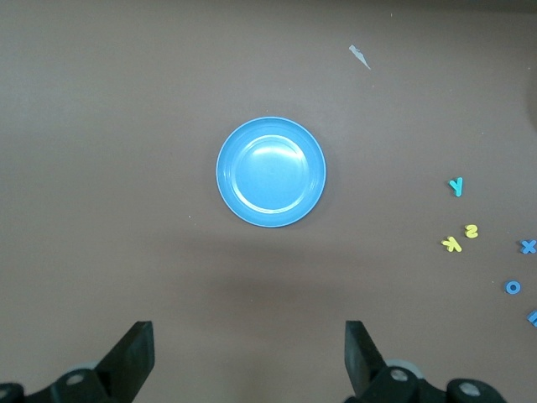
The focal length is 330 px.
- Determine the physical width of the blue plate at (271, 167).
[a] 19.6 cm
[b] 39.7 cm
[c] 9.7 cm
- a
